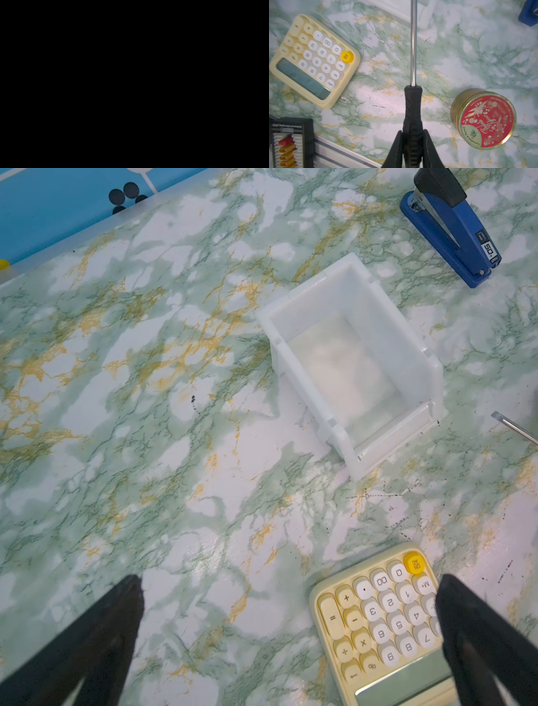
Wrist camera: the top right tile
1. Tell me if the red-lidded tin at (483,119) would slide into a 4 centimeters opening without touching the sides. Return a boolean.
false
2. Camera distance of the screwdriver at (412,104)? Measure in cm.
7.6
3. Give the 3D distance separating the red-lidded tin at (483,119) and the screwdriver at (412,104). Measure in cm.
15.9
